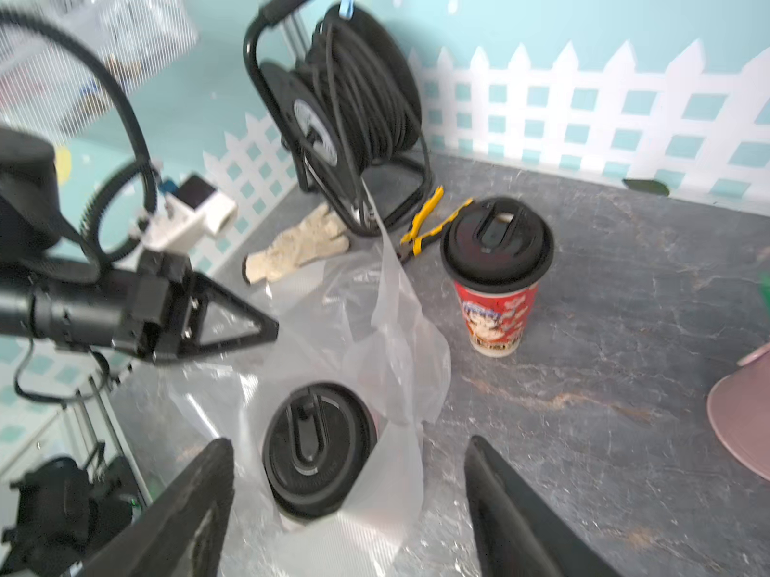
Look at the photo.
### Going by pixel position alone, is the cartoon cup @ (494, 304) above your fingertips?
Yes

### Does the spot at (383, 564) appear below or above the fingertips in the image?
Below

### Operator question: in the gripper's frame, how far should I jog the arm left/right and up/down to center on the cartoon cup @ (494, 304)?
Right by 12.5 centimeters / down by 5.7 centimeters

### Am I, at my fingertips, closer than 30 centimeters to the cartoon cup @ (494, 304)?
Yes

